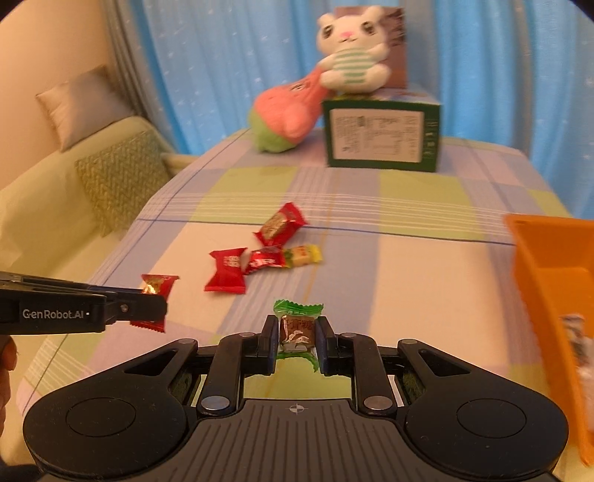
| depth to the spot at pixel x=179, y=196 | 49 cm |
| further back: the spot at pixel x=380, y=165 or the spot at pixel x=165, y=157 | the spot at pixel x=165, y=157 |
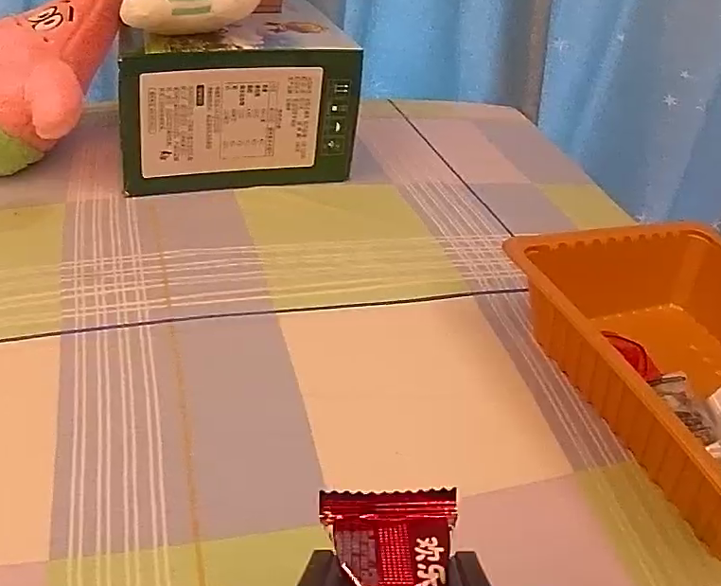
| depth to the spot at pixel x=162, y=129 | 56 cm |
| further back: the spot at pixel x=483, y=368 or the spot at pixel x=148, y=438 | the spot at pixel x=483, y=368 |
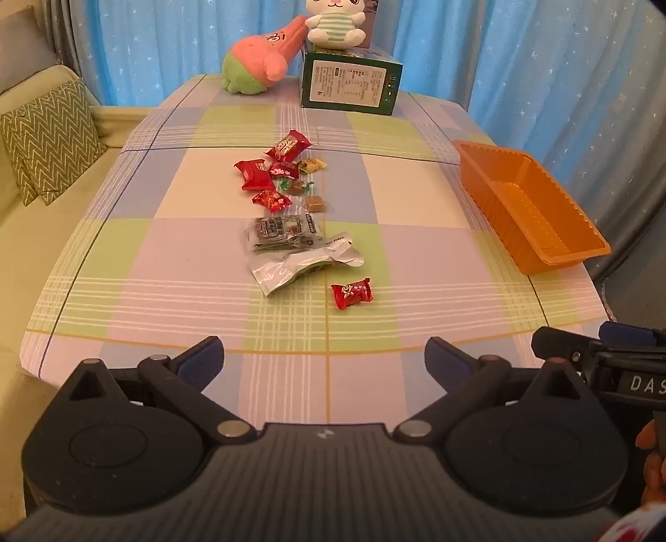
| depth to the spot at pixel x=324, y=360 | 28 cm |
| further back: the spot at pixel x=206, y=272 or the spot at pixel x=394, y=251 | the spot at pixel x=394, y=251 |
